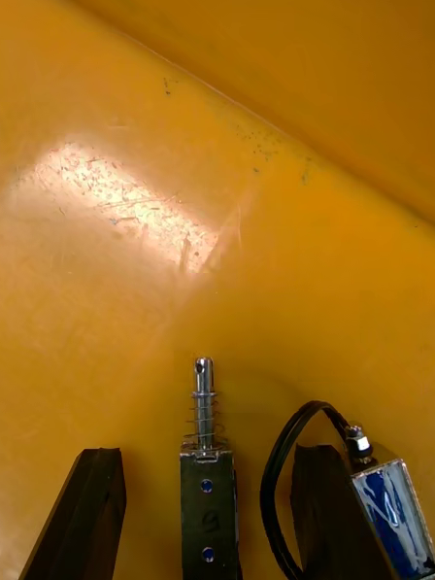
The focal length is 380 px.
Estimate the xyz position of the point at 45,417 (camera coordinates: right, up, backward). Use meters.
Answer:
(-0.050, -0.037, -0.111)

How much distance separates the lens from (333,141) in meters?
0.11

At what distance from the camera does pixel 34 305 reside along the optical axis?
0.11m

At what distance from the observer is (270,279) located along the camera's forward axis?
4.60 inches

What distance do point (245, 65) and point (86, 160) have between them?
0.06 metres

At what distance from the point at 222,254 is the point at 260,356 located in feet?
0.11

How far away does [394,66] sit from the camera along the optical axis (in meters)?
0.08

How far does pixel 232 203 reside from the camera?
11.9cm

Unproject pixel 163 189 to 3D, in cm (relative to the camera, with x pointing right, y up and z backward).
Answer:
(-1.7, 3.1, -11.9)

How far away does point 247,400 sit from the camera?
0.370ft

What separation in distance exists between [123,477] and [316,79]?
0.12m

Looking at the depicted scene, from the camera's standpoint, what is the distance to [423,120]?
0.288 ft

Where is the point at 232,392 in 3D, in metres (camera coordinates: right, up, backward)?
(0.004, -0.030, -0.113)

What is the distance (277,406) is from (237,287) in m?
0.04

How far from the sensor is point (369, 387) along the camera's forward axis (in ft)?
0.37

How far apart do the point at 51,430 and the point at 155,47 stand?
12.4 cm

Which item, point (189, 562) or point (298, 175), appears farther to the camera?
point (298, 175)

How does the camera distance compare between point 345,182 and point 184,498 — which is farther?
point 345,182

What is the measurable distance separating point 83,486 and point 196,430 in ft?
0.10

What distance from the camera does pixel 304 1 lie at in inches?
3.10

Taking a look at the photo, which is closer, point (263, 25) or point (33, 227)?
point (263, 25)
